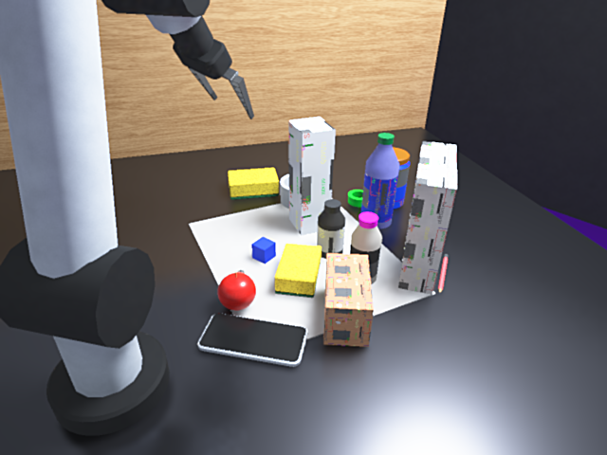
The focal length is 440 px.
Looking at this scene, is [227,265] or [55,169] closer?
[55,169]

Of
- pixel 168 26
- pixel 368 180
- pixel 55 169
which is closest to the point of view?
pixel 55 169

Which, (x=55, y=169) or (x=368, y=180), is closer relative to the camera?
(x=55, y=169)

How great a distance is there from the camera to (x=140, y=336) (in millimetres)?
616

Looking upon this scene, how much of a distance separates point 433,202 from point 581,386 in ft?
1.04

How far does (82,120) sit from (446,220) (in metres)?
0.50

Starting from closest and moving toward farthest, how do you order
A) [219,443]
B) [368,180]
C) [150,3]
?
[219,443] → [150,3] → [368,180]

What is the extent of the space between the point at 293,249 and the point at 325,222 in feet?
0.25

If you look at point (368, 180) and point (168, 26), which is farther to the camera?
point (368, 180)

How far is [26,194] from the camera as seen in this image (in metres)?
0.42

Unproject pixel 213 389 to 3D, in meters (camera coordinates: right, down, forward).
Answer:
(-0.119, 0.215, 0.586)

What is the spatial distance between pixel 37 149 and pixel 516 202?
0.97 meters

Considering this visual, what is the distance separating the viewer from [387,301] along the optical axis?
2.395ft

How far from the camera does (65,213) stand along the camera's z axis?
0.42m

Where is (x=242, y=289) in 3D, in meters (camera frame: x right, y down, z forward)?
(-0.094, 0.096, 0.677)

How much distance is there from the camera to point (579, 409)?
56.8cm

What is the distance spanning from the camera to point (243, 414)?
554mm

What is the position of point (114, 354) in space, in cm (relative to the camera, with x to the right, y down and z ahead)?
(-22.0, 14.7, 51.2)

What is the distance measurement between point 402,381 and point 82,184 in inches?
18.24

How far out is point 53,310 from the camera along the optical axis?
44.1cm

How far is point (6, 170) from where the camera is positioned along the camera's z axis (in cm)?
112.9

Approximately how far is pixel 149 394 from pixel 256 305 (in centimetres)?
22.4

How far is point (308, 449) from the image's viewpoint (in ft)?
1.70
